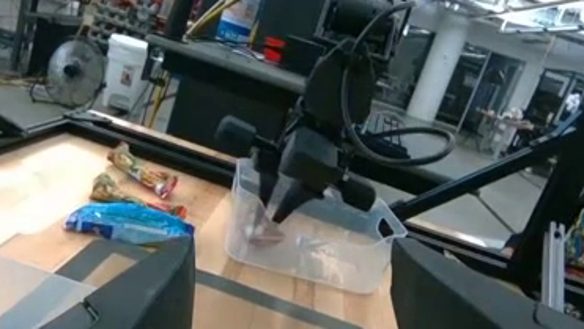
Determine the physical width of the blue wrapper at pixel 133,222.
Approximately 4.5 cm.

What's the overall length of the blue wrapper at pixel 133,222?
About 12.5 cm, I think.

